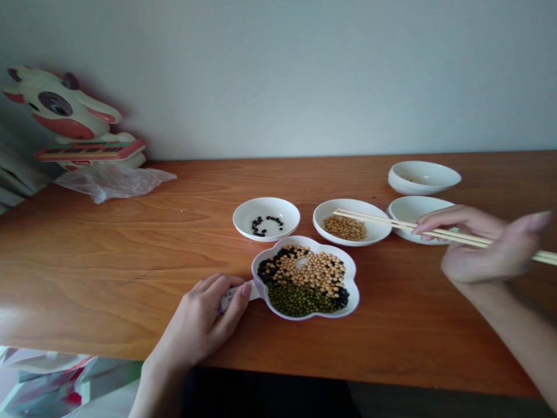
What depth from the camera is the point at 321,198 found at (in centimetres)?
44.0

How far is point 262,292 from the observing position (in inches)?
9.04

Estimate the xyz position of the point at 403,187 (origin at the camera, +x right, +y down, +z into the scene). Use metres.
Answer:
(0.267, -0.062, 0.426)

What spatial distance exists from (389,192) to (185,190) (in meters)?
0.50

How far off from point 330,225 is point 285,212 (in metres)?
0.09

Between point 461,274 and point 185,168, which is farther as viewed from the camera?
point 185,168

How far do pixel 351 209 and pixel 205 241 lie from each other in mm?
276

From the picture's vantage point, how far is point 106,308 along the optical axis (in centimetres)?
23.4

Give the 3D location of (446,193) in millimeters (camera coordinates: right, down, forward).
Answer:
(425, -52, 518)

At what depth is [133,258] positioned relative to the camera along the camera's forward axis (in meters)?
0.30

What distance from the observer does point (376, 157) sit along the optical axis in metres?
0.56

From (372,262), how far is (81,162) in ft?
2.48

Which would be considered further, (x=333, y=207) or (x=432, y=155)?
(x=432, y=155)

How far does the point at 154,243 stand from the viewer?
32.2cm

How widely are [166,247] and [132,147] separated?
0.40 meters

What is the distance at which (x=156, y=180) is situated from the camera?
448 mm

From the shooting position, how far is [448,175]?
42.4 cm

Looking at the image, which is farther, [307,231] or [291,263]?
[307,231]

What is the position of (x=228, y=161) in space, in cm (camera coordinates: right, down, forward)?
(-16.3, -20.4, 56.4)

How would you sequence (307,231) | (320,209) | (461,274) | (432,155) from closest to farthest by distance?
(461,274)
(320,209)
(307,231)
(432,155)

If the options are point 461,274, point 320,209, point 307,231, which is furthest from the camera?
point 307,231

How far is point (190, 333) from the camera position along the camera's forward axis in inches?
7.15

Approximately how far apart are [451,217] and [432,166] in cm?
31.8
